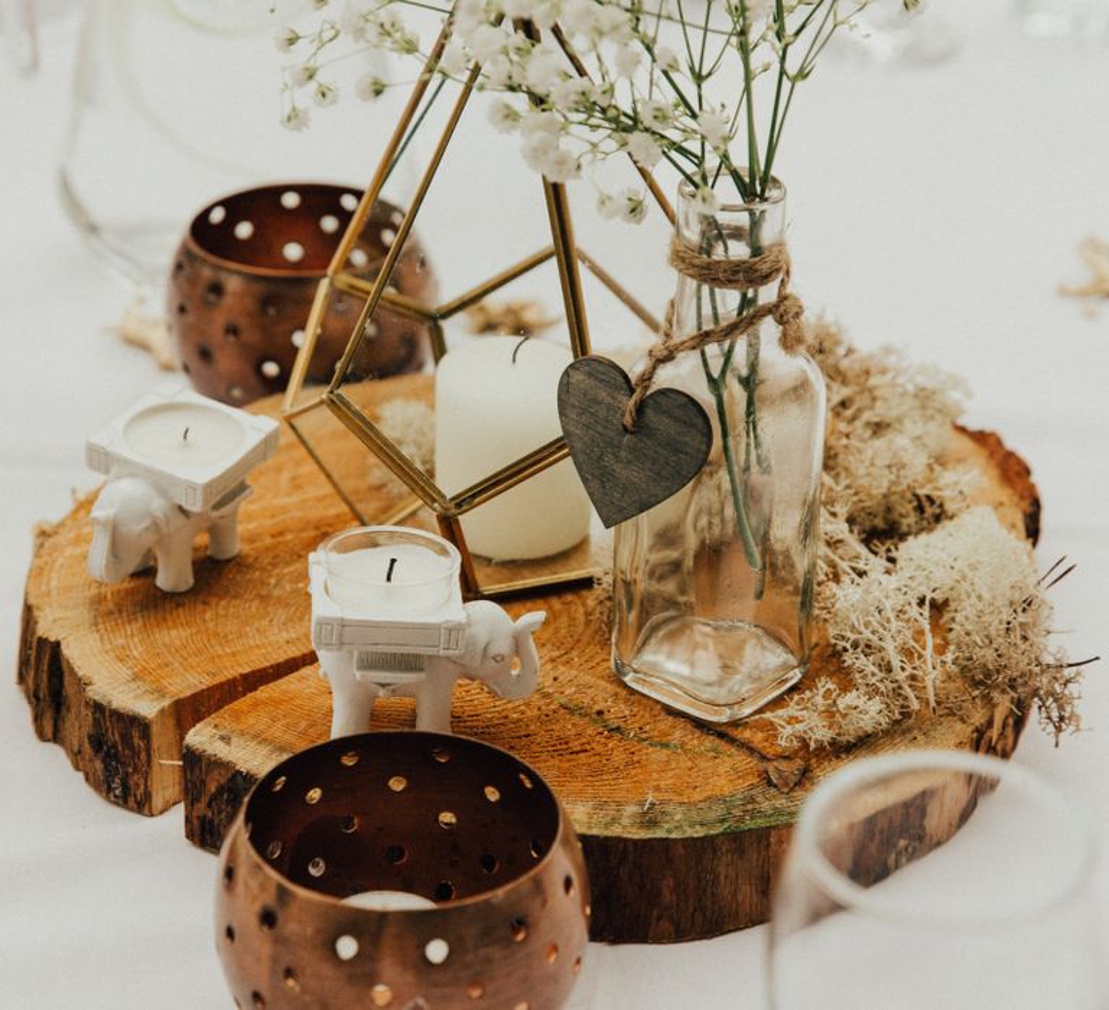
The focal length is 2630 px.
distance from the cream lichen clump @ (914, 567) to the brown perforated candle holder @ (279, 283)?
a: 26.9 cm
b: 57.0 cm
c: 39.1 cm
a
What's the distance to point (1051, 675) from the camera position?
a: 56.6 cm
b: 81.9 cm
b
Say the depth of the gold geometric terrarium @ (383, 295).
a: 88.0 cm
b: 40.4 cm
a
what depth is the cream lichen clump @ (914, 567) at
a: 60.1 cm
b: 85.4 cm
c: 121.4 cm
b
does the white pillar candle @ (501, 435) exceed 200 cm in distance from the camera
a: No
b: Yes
a
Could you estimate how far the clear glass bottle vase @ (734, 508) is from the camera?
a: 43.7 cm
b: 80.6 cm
b
